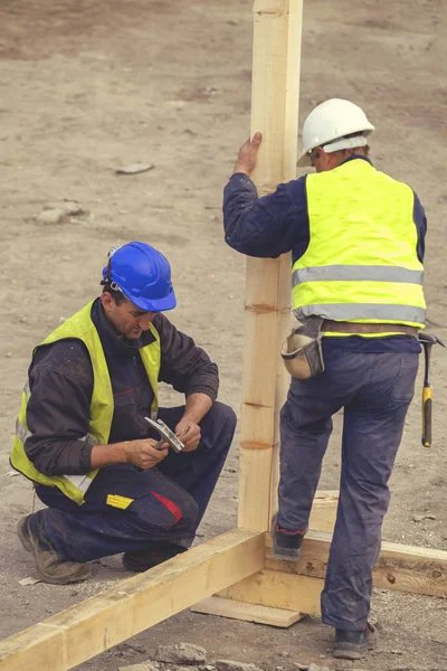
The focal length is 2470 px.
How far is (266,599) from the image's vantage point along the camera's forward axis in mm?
10078

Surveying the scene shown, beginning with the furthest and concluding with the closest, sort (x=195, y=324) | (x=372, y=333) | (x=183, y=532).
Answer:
(x=195, y=324) → (x=183, y=532) → (x=372, y=333)

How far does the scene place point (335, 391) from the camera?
8.84 meters

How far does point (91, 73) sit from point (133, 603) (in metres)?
20.4

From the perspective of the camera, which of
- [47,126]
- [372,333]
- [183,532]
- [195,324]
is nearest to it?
[372,333]

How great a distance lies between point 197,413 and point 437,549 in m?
1.30

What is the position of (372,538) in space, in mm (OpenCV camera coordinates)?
(543, 738, 8992)

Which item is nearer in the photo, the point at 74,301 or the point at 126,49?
the point at 74,301

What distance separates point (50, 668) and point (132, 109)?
19.1 m

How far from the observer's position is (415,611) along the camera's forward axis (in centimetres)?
1001

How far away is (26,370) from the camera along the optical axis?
52.5 ft

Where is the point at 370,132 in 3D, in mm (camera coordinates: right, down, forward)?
(544, -750, 9141)

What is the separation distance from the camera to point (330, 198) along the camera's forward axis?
342 inches

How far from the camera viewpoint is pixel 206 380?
1072 cm

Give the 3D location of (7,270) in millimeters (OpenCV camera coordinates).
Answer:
(-1723, -521, 19687)

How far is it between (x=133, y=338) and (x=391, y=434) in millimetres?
1497

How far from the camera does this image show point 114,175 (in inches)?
921

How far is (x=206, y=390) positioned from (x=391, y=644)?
1.72 m

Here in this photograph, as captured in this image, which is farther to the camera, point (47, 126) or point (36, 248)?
point (47, 126)

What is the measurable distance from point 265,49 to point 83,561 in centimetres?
250

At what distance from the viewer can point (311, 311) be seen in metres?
8.75

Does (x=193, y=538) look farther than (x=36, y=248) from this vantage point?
No

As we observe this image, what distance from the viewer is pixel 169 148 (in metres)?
24.5
